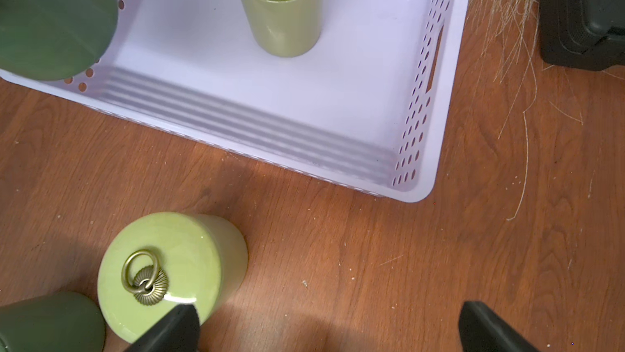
how much do we shift the wrist sideways to center the fingers on the yellow-green canister at (172, 262)
10.1 centimeters left

Report the distance the yellow-green canister at (172, 262) lies ahead of the fingertips along the gripper's heading.
6.5 centimeters

